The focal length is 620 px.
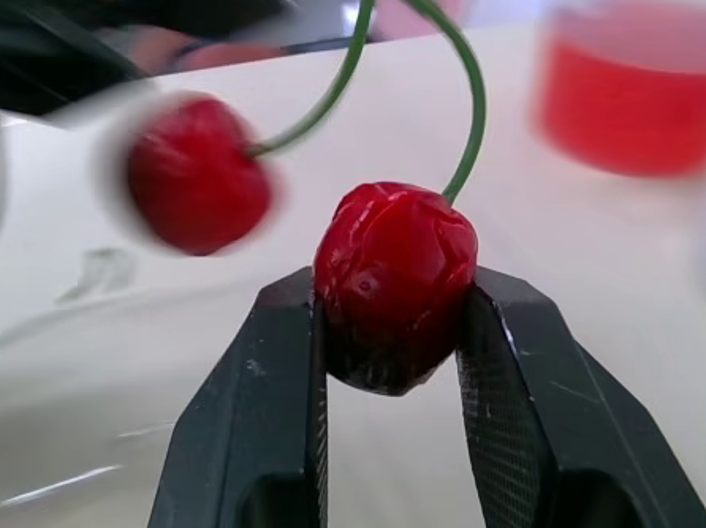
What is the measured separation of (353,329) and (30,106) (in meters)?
0.141

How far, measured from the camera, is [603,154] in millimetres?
489

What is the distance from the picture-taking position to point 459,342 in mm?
90

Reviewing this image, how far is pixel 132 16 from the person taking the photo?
231 mm

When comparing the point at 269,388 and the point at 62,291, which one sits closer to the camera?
the point at 269,388

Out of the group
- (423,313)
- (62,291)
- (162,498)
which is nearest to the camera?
(162,498)

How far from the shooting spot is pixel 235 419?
6.4 centimetres

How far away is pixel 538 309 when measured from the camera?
0.252ft

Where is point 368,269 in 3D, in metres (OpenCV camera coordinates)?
(0.002, 0.001, 0.082)

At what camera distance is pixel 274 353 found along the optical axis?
69mm

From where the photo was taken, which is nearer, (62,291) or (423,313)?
(423,313)

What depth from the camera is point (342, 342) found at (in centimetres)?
8.4

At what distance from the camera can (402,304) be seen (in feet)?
0.269

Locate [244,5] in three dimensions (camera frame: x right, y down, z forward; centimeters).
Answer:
(-4.1, -9.9, 23.0)

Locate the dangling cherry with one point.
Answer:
(198,173)

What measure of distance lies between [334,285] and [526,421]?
0.102ft

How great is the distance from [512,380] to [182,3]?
0.712ft
